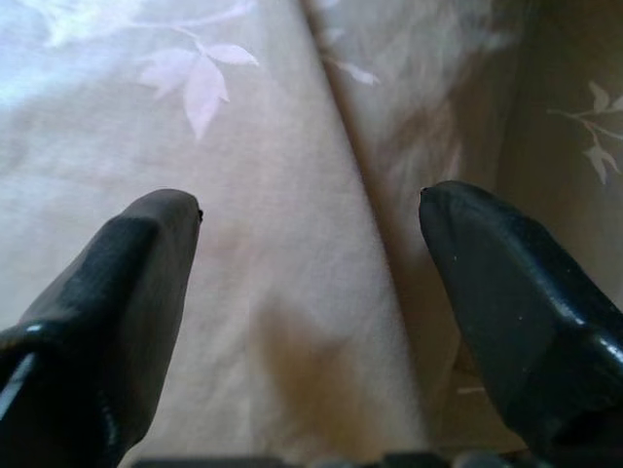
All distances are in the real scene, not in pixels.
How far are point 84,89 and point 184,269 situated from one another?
0.100 m

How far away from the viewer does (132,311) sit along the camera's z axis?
6.1 centimetres

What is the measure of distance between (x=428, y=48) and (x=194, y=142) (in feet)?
0.357

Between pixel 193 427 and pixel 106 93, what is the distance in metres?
0.125

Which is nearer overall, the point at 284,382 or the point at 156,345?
the point at 156,345

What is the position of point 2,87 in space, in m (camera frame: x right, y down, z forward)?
(-0.113, -0.052, 0.143)

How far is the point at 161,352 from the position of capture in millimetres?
75

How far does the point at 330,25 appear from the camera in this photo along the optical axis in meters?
0.160

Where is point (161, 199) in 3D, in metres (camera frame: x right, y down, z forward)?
(-0.034, -0.007, 0.088)

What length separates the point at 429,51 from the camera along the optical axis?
0.171 meters

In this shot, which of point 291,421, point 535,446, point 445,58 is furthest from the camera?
point 445,58

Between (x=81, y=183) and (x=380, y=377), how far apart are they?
0.123 meters

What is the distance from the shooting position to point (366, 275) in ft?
0.439

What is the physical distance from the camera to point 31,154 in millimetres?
140

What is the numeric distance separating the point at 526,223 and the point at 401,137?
0.307ft

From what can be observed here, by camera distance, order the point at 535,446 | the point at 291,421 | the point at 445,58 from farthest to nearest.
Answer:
the point at 445,58 → the point at 291,421 → the point at 535,446

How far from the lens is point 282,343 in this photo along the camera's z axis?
0.440 ft

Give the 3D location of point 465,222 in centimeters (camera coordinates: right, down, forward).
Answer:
(3.1, -0.1, 8.0)

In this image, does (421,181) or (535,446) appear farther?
(421,181)

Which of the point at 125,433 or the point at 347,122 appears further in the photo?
the point at 347,122

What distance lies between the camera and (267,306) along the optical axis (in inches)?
5.32

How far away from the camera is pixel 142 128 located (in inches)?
5.70
